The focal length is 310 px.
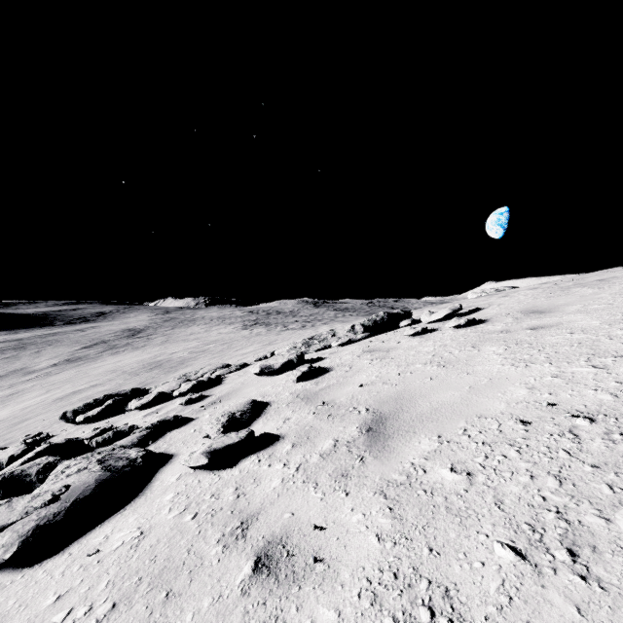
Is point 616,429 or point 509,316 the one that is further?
point 509,316

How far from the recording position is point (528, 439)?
191 cm

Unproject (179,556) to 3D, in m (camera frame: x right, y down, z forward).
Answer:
(-0.80, 1.48, 1.88)

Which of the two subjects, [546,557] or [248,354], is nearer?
[546,557]

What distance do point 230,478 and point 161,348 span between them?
31.3 m

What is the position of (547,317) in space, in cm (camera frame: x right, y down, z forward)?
(345, 9, 456)

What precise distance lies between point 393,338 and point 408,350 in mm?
1865

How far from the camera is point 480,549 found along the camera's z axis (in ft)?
4.30

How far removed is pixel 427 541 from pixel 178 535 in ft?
5.36

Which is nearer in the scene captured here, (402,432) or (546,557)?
(546,557)

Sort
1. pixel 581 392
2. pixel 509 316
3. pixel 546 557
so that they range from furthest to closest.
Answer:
pixel 509 316 > pixel 581 392 > pixel 546 557

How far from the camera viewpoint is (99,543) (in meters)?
2.31

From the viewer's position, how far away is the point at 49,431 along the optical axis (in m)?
8.45

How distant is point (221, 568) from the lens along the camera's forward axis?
5.49ft

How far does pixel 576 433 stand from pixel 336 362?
4397mm

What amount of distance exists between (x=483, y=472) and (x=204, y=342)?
103 feet

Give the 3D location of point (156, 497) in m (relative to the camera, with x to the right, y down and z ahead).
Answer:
(-1.37, 1.65, 2.76)

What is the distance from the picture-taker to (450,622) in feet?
3.55

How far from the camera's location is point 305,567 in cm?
151

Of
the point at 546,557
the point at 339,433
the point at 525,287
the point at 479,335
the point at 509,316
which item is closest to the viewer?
the point at 546,557

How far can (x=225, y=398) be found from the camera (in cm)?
603

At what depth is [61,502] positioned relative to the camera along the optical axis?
108 inches

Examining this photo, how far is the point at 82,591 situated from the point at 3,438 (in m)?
11.4
